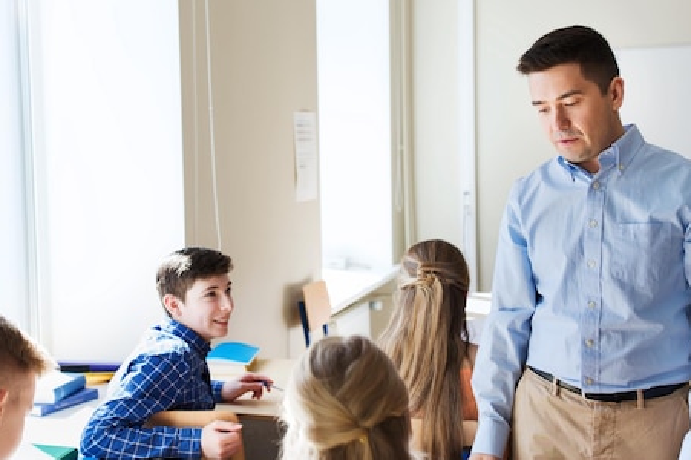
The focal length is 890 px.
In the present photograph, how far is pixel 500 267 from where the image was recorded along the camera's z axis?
1.82 m

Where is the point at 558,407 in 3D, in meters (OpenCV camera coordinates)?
(0.40, 0.33, 1.69)

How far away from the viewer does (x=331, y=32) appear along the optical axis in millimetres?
5227

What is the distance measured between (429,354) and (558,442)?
457 millimetres

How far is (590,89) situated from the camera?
5.39ft

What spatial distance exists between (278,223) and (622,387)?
2031mm

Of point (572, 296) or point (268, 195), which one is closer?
point (572, 296)

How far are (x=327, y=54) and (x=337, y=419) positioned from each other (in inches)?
173

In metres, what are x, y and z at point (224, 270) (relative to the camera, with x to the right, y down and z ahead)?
(-0.31, 0.11, 2.31)

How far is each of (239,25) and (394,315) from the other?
1383 mm

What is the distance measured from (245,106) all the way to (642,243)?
184 centimetres

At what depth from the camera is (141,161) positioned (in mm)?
2703

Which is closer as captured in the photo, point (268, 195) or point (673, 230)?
point (673, 230)

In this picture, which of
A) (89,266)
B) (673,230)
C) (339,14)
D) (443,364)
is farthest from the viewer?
(339,14)

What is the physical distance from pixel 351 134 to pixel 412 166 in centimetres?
54

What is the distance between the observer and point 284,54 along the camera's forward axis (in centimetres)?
352

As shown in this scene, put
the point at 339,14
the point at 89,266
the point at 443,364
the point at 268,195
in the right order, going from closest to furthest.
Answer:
the point at 443,364 → the point at 89,266 → the point at 268,195 → the point at 339,14

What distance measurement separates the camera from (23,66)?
2.63 metres

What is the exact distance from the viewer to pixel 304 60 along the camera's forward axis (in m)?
3.74

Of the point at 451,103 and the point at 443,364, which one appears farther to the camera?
the point at 451,103

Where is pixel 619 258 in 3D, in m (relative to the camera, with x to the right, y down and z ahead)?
(0.50, 0.05, 1.63)

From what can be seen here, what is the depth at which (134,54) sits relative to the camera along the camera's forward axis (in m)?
2.67

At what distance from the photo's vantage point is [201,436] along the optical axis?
1.92 meters
